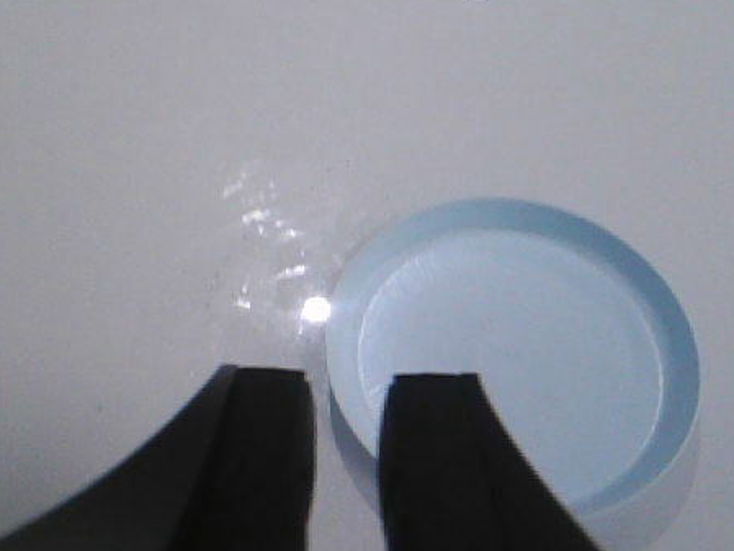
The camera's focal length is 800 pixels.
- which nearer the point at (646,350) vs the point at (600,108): point at (646,350)
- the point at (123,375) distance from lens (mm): 414
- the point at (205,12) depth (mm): 572
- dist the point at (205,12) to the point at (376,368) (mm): 310
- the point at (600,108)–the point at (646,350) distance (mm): 175
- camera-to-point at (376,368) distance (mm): 415
